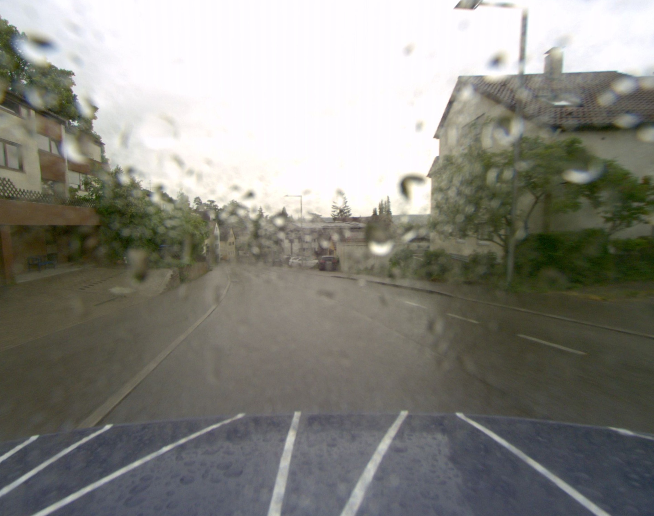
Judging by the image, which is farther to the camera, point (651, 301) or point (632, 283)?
point (632, 283)

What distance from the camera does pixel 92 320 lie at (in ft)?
25.8

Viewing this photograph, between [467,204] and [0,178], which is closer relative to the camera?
[467,204]

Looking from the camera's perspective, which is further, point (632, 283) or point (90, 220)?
point (90, 220)

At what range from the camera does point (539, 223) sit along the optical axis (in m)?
12.9

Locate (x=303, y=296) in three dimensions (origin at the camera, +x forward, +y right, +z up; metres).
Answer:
(12.29, -0.98, -1.52)

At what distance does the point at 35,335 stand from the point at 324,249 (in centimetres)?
4035

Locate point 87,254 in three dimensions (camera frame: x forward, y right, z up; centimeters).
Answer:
(1692, -1388, 18)

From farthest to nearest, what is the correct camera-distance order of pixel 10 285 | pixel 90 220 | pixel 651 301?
pixel 90 220 > pixel 10 285 > pixel 651 301

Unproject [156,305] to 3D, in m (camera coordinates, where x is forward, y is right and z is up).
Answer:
(10.65, -6.10, -1.67)

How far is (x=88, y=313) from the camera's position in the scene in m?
8.86

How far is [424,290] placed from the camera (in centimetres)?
1189

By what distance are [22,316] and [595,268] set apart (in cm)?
1617

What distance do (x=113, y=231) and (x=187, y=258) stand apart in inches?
197

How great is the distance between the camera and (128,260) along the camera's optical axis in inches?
699

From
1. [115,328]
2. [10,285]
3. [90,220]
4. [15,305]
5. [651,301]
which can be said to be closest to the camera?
[115,328]

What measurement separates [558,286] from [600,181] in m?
3.27

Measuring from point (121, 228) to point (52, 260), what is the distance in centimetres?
399

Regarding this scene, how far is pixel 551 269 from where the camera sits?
31.6 feet

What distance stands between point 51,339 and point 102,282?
8418 millimetres

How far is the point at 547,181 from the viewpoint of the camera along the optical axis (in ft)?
34.1

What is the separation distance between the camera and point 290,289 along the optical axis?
15.3 metres

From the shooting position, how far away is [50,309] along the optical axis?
899cm
